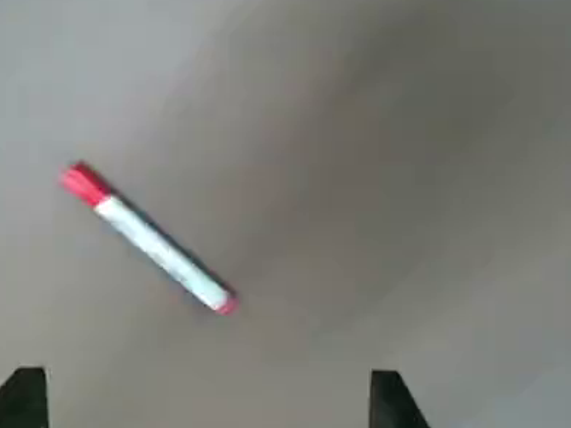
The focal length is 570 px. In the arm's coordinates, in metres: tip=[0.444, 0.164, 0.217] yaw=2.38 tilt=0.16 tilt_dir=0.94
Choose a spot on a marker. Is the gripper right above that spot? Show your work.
Marker: pixel (79, 179)
Spot straight below the gripper: (227, 178)
Error right in the image ≈ -0.095 m
Error up in the image ≈ 0.002 m
Image right, in the arm's axes = (cos(yaw), sin(yaw)) = (cos(2.38), sin(2.38)) = (-0.724, 0.690)
Image up, in the arm's axes = (-sin(yaw), cos(yaw)) = (-0.690, -0.724)
Move = error right × image right + error up × image up = -0.095 × (-0.724, 0.690) + 0.002 × (-0.690, -0.724) = (0.067, -0.067) m
Target = tip + move = (0.444, 0.164) + (0.067, -0.067) = (0.511, 0.097) m
Distance to move = √(0.067² + (-0.067)²) = 0.095 m
Lined up (within 0.02 m)? 0.095 ≥ 0.02, so no
